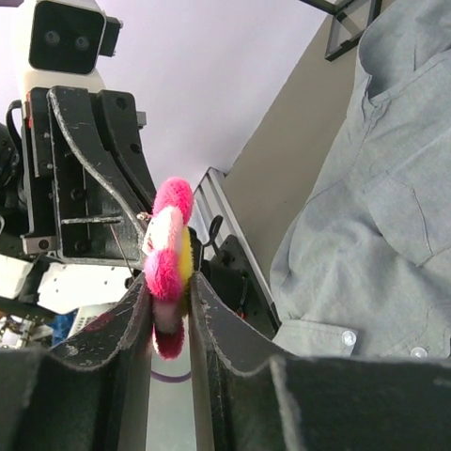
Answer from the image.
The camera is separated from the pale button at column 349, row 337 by 11.8 inches.
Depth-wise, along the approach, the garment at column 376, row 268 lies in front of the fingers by 3.5 inches.
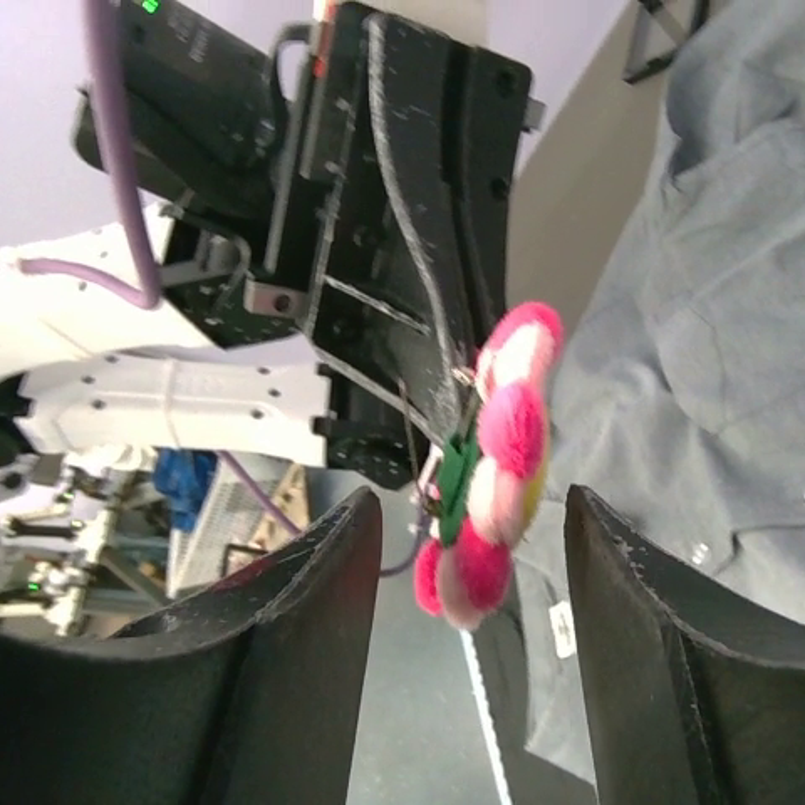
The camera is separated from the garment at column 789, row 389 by 13.1 inches.
